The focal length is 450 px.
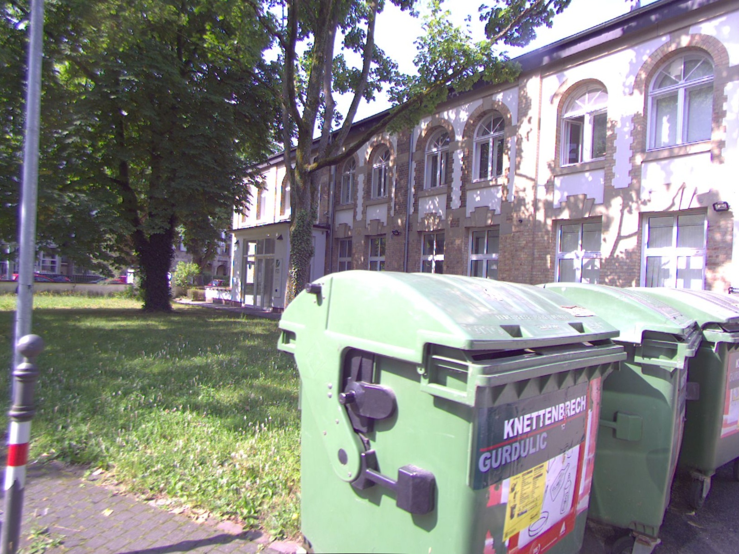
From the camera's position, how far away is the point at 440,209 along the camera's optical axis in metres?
16.2

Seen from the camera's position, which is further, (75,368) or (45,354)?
(45,354)

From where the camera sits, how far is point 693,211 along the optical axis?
1042 cm

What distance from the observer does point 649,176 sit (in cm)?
1123

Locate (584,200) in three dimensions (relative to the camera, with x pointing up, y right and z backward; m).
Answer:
(1.96, 5.70, -12.29)

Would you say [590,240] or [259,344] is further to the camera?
[590,240]

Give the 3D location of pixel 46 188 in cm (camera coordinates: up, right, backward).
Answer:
(243, -925, -1274)

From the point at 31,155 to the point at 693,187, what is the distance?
60.5ft

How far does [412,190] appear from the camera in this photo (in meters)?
17.1

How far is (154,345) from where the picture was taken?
8.81m

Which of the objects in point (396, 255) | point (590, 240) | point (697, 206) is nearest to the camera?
point (697, 206)

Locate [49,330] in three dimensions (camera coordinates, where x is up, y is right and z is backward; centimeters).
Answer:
(-119, -733, -1018)

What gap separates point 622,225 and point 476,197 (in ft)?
15.2

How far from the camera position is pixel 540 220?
43.1 ft

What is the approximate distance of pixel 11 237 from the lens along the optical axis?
478 inches

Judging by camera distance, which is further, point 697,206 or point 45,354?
point 697,206

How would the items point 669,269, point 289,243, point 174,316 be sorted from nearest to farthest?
point 669,269 → point 174,316 → point 289,243

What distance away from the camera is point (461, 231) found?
15.4 metres

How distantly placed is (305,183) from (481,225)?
580 centimetres

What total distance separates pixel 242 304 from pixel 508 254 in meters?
14.8

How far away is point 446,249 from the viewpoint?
18679mm

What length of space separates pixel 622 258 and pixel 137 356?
11.1 m

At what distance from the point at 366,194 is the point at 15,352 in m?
13.9
